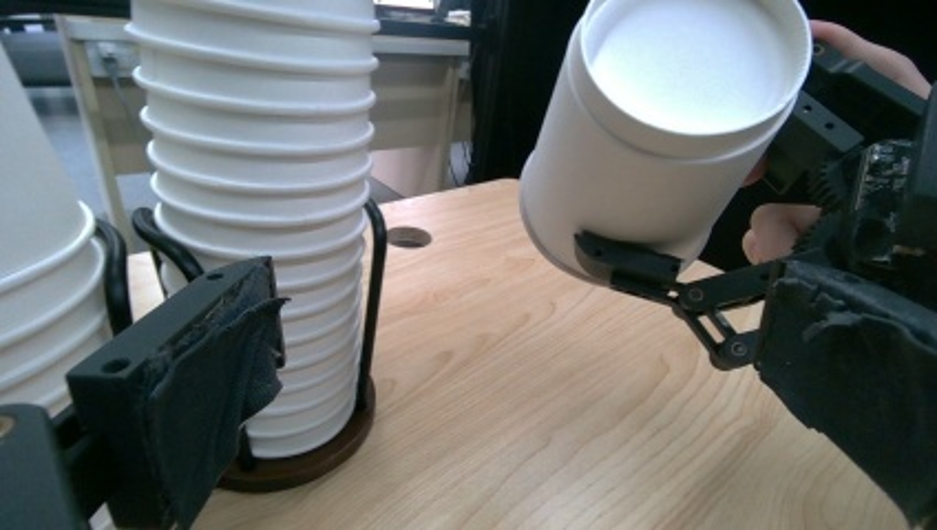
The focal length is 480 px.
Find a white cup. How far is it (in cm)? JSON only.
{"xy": [683, 71], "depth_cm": 13.4}
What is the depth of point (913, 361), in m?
0.063
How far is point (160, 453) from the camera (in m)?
0.060
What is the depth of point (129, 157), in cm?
133.5
